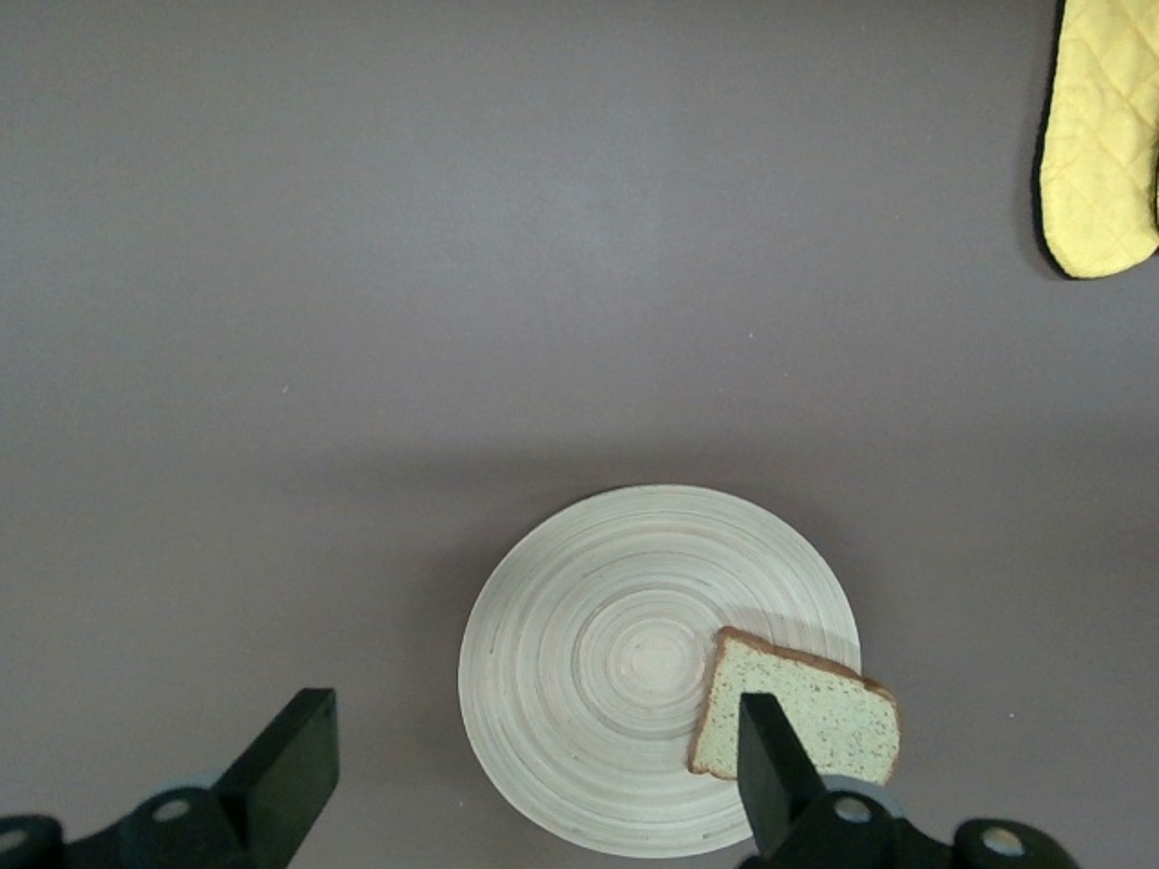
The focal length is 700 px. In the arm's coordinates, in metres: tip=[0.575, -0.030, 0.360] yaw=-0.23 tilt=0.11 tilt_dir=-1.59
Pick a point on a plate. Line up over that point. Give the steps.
Plate: at (585, 659)
Where the gripper would land: (559, 430)
Offset right in the picture ~ 0.016 m
Offset up in the picture ~ -0.178 m
Picture right, in the arm's axes = (cos(yaw), sin(yaw)) = (cos(-0.23), sin(-0.23)) = (0.974, -0.228)
Picture up, in the arm's axes = (-sin(yaw), cos(yaw)) = (0.228, 0.974)
Move = offset right * picture right + offset up * picture up = 0.016 * (0.974, -0.228) + (-0.178) * (0.228, 0.974) = (-0.025, -0.177) m
Goal = tip + move = (0.575, -0.030) + (-0.025, -0.177) = (0.550, -0.207) m
Length of the move = sqrt((-0.025)**2 + (-0.177)**2) = 0.179 m
Already lined up (within 0.02 m)? 0.179 >= 0.02, so no
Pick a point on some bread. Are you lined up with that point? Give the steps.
Bread: at (842, 716)
Where the gripper would land: (559, 430)
Offset right in the picture ~ 0.201 m
Offset up in the picture ~ -0.206 m
Picture right, in the arm's axes = (cos(yaw), sin(yaw)) = (cos(-0.23), sin(-0.23)) = (0.974, -0.228)
Picture up, in the arm's axes = (-sin(yaw), cos(yaw)) = (0.228, 0.974)
Move = offset right * picture right + offset up * picture up = 0.201 * (0.974, -0.228) + (-0.206) * (0.228, 0.974) = (0.149, -0.246) m
Goal = tip + move = (0.575, -0.030) + (0.149, -0.246) = (0.724, -0.276) m
Length of the move = sqrt(0.149**2 + (-0.246)**2) = 0.288 m
Lined up (within 0.02 m)? 0.288 >= 0.02, so no
